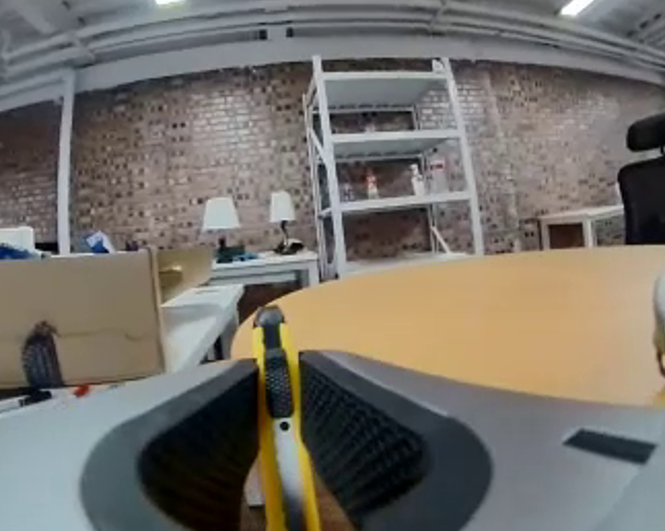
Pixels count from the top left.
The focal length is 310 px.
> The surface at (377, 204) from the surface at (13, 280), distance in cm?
approximately 177 centimetres
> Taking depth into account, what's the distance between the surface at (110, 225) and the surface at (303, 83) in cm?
approximately 201 centimetres
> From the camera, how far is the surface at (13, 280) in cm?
approximately 20 centimetres
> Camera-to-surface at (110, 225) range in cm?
approximately 208 centimetres
